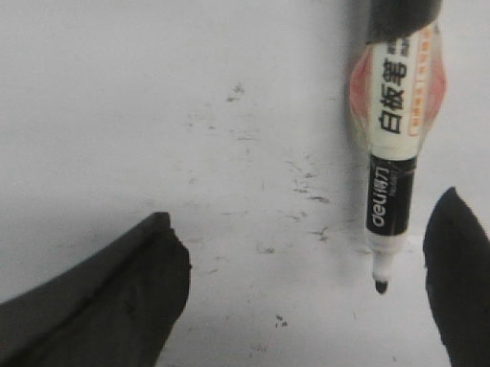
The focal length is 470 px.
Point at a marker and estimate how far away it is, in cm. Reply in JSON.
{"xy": [398, 75], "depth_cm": 12.5}
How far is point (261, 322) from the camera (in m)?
0.205
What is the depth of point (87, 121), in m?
0.165
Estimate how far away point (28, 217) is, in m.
0.186
